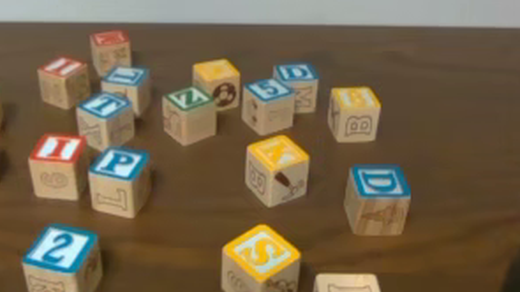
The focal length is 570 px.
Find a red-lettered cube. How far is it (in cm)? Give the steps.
Location: (59, 159)
Edges: (59, 136), (59, 197)
Span in pixels = 197 − 136 = 61 px
Actual span ≈ 3.9 cm
Depth = focal length × actual span ÷ span in pixels = 570 × 3.9 ÷ 61 = 36.4 cm
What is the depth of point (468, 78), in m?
0.51
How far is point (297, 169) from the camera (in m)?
0.35
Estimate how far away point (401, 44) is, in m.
0.56
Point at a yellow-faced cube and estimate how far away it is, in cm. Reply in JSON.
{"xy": [258, 255], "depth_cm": 28.2}
